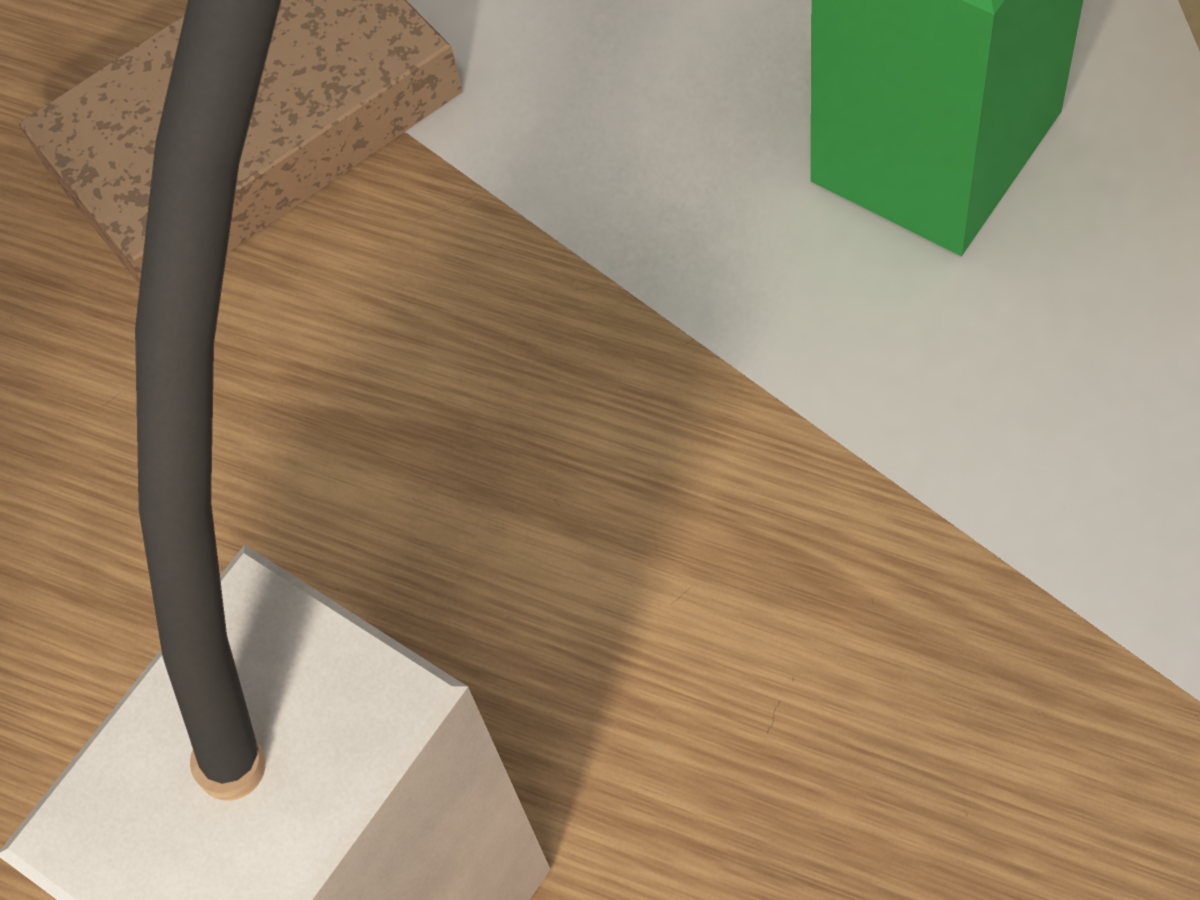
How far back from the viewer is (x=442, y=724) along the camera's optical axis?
0.370m

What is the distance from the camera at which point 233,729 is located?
348mm

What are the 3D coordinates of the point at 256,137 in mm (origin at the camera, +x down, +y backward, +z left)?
(-92, -576, 101)

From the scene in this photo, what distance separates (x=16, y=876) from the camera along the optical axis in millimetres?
508

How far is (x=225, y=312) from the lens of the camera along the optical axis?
579mm

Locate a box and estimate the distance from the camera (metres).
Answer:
(298, 125), 0.577 metres

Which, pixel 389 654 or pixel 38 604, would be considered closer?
pixel 389 654

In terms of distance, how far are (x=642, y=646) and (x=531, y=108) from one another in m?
0.180

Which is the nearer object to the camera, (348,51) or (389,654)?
(389,654)

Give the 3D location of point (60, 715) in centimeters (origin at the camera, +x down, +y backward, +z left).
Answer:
(7.1, -52.7, 14.5)

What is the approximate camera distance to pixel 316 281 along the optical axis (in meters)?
0.581

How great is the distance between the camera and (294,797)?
0.363 metres

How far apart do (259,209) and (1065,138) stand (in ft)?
0.786

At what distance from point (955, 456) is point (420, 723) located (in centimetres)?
21.9

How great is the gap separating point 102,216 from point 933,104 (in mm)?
240

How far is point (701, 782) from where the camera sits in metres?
0.502

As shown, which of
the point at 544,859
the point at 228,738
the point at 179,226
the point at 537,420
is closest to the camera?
the point at 179,226

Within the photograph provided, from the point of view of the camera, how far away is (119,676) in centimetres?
53.0
